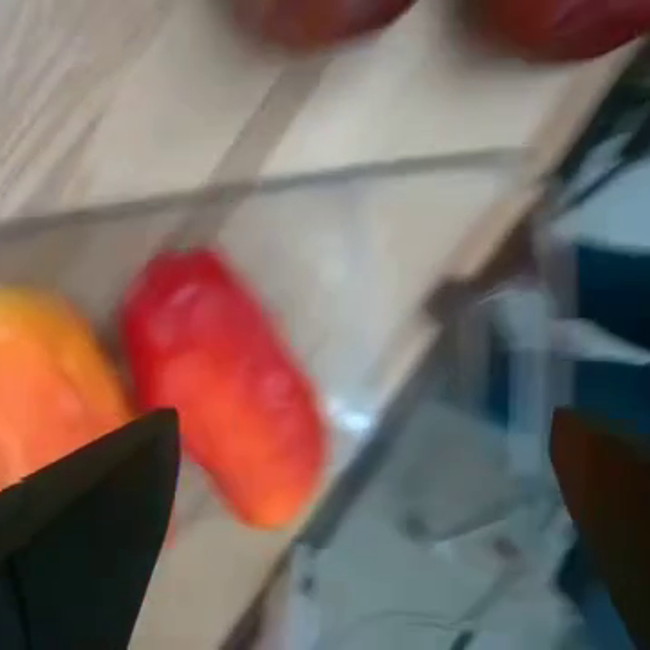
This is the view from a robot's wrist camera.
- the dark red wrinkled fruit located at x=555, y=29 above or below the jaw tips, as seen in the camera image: Above.
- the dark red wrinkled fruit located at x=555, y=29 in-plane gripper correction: 7.7 centimeters right, 8.8 centimeters up.
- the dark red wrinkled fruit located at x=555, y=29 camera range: 21.9 centimeters.
